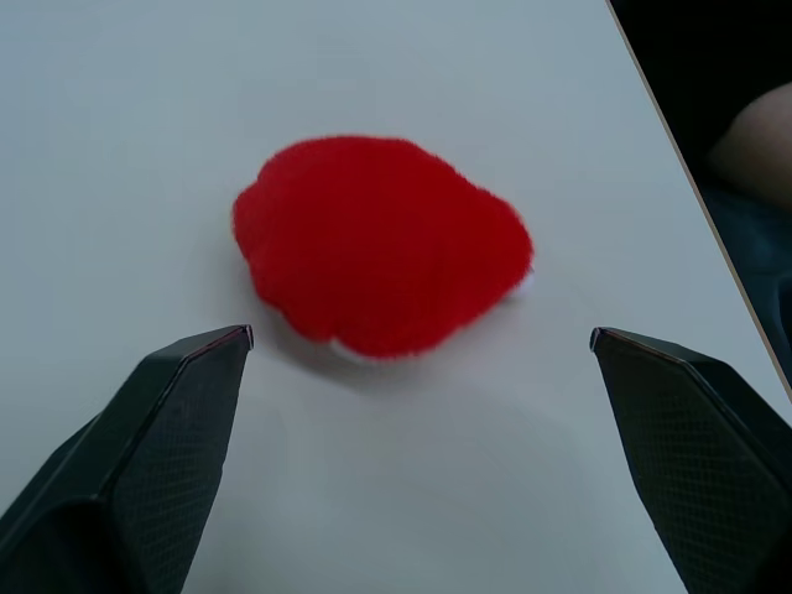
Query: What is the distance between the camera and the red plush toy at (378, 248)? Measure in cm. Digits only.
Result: 12.4
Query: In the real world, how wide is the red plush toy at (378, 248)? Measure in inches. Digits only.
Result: 3.0
